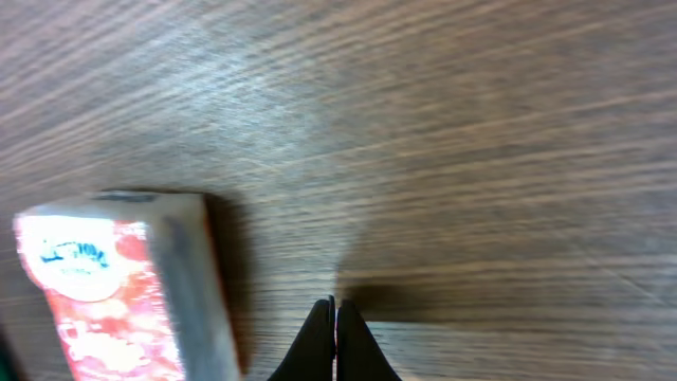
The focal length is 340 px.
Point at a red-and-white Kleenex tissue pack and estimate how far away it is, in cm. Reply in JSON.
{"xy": [116, 254], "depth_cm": 8.8}
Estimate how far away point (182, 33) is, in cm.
9.2
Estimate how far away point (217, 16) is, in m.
0.087
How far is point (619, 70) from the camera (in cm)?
6.3
